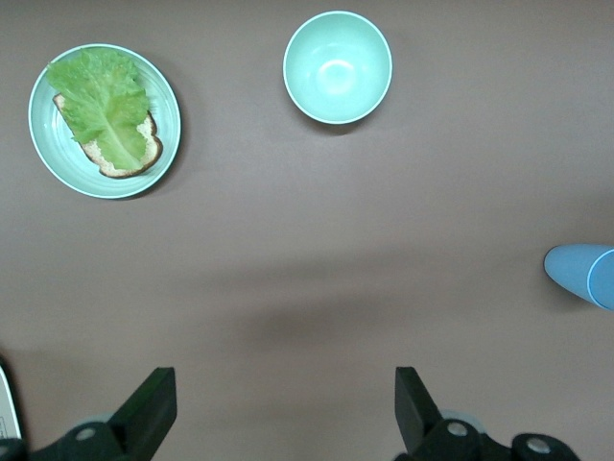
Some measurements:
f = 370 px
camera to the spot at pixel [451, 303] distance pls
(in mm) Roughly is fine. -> 553
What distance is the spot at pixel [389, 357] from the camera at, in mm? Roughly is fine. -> 562
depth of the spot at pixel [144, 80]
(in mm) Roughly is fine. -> 499
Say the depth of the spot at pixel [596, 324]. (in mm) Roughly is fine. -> 562
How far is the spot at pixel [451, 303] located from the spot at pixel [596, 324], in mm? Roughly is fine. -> 228
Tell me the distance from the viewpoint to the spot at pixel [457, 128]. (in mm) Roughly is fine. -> 522
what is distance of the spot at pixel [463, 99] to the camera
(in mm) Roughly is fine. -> 517
